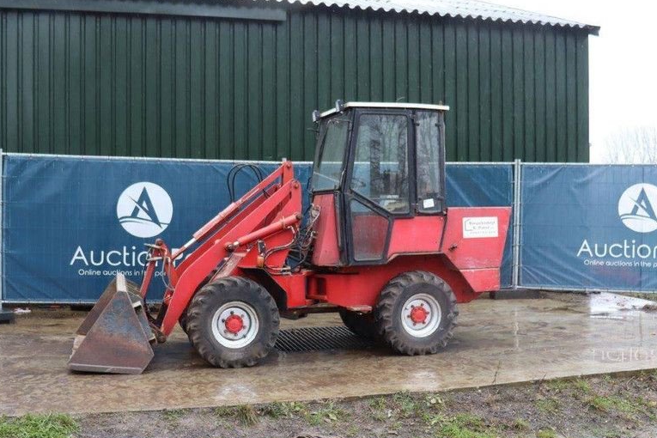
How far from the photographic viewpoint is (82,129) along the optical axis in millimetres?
12170

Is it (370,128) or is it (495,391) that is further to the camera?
(370,128)

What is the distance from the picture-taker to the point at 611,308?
37.5ft

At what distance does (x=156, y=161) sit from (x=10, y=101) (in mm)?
2900

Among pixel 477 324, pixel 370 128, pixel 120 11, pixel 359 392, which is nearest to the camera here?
pixel 359 392

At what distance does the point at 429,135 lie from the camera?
27.0 feet

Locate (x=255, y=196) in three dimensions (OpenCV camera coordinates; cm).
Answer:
(-90, -28, 967)

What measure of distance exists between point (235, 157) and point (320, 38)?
2461 mm

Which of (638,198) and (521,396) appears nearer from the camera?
(521,396)

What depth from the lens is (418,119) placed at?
811 cm

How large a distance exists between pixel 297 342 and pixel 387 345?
3.66ft

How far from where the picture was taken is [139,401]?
20.1 ft

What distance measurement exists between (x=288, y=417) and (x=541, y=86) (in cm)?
1007

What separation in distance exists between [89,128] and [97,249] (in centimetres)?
254

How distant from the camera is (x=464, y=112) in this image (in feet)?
45.7

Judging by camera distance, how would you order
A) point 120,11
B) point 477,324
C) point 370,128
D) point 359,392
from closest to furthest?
point 359,392
point 370,128
point 477,324
point 120,11

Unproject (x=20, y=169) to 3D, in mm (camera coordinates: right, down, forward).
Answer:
(-4098, -657, 10364)

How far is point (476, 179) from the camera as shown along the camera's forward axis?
12.2 metres

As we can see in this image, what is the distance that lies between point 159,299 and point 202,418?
4.93 metres

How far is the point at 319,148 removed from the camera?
8479 mm

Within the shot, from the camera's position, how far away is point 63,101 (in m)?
12.1

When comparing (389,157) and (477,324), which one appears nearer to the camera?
(389,157)

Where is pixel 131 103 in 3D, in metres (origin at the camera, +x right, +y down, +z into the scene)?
(-3.09, -1.82, 12.32)
